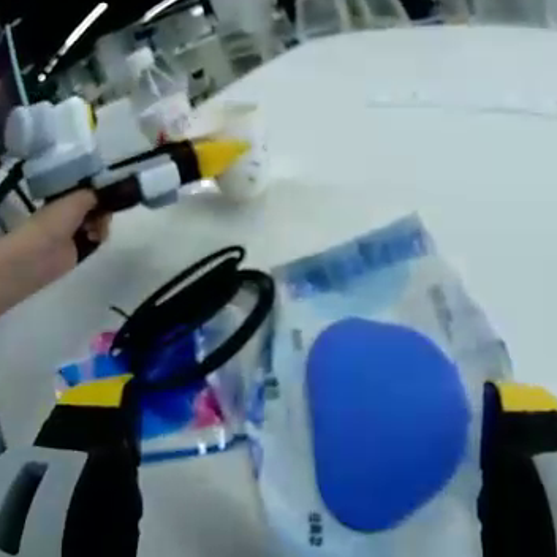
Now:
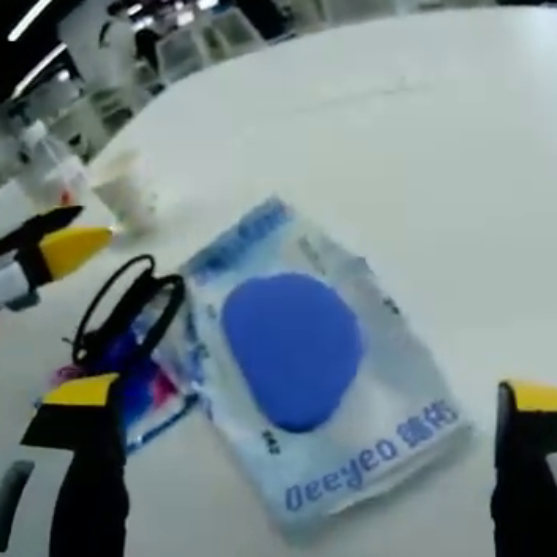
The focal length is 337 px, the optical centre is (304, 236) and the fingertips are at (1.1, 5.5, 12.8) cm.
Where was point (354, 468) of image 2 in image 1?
out of view
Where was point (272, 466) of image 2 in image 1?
[304, 553]
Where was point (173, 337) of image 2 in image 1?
[243, 359]
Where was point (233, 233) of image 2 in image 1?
[352, 248]
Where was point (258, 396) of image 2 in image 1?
[318, 471]
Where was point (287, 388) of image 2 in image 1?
[354, 475]
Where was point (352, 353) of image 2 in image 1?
[449, 461]
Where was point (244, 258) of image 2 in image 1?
[357, 285]
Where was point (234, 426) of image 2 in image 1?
[279, 494]
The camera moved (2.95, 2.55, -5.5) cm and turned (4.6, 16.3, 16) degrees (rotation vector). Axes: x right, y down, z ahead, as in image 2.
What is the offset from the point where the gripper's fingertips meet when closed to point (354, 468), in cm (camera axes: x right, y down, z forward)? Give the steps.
In image 1: out of view, so can't triangulate
Depth ≈ 12.1 cm
Right of the camera ≈ 2.2 cm
Down from the camera ≈ 10.2 cm
Offset = (right, down, depth) - fingertips = (2.2, 10.2, 12.1) - (1.1, 5.5, 12.8) = (1.1, 4.7, -0.7) cm
Would closing now pinch that exact spot? no
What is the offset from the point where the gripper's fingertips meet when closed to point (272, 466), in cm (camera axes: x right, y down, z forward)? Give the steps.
In image 1: (304, 553)
Lens distortion: too large to triangulate
Depth ≈ 14.3 cm
Right of the camera ≈ -1.6 cm
Down from the camera ≈ 11.8 cm
Offset = (right, down, depth) - fingertips = (-1.6, 11.8, 14.3) - (1.1, 5.5, 12.8) = (-2.7, 6.3, 1.5) cm
Would closing now pinch that exact spot? no
